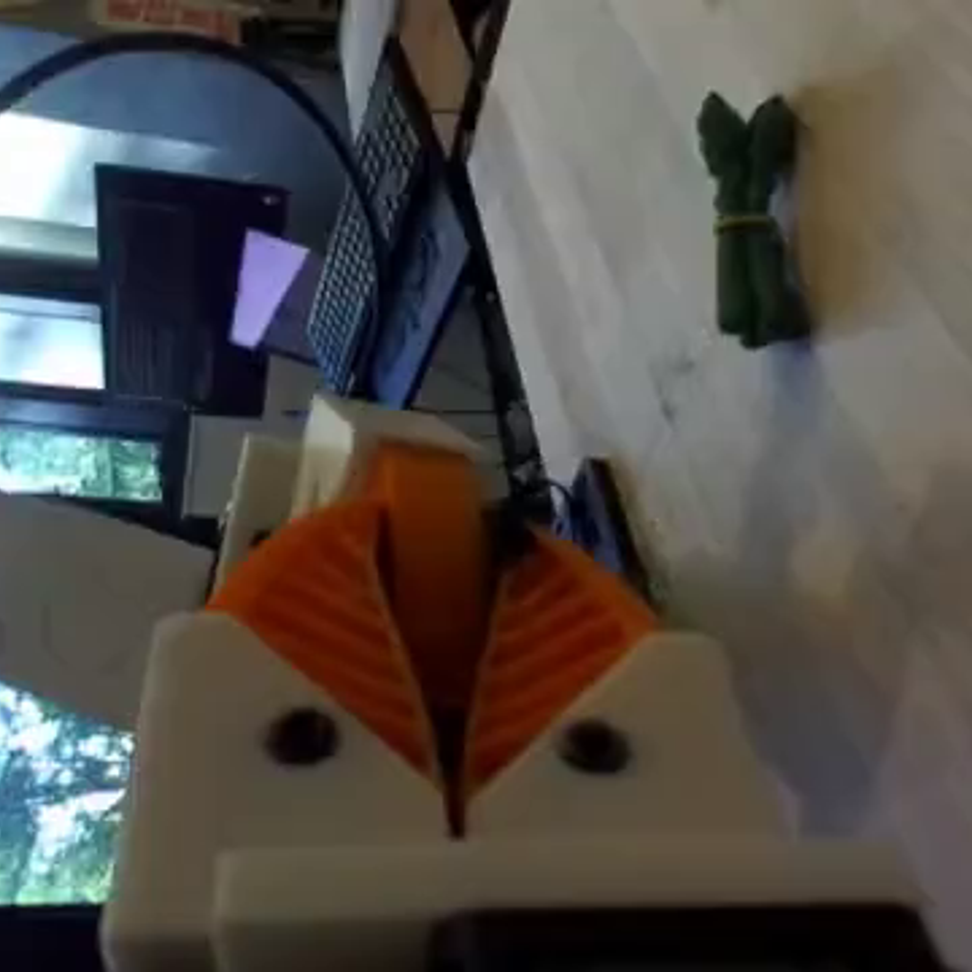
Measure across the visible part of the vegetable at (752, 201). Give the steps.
Actual size ≈ 8.7 cm
Edges: (747, 117), (762, 346)
Size in the image = sqrt((762 - 747)^2 + (346 - 117)^2) = 229 px
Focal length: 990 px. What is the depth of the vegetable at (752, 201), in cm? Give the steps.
Distance from the camera = focal length * actual size / size in the image = 990 * 8.7 / 229 = 37.6 cm
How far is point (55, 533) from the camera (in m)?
0.295
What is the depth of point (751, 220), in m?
0.360
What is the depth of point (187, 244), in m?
1.834
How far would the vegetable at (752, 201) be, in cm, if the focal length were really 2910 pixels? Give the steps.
Distance from the camera = focal length * actual size / size in the image = 2910 * 8.7 / 229 = 110.6 cm
